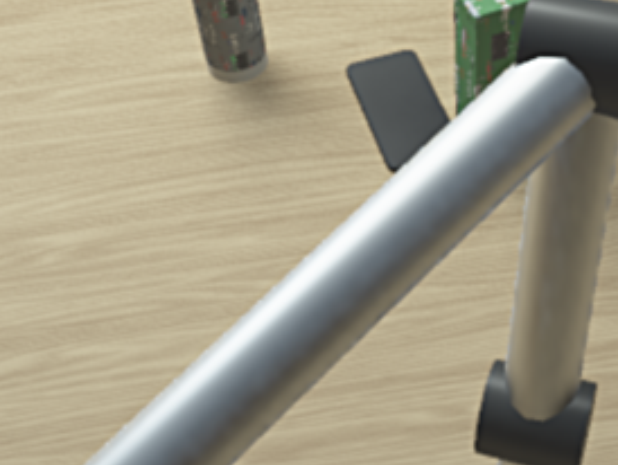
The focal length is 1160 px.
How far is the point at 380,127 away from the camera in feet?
3.563

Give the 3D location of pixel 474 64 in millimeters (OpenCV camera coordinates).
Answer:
(139, -142, 966)

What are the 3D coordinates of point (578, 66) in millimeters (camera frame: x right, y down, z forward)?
(122, -75, 515)

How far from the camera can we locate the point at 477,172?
507 mm

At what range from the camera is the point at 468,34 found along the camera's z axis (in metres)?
0.957

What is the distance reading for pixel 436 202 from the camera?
0.504m

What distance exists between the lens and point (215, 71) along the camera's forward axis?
1153 millimetres

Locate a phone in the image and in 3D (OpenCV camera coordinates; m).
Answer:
(398, 104), at (0.085, -0.122, 1.103)

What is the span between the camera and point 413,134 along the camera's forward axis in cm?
107.6

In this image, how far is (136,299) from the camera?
99.9cm

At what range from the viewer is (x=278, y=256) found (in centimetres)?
101.2
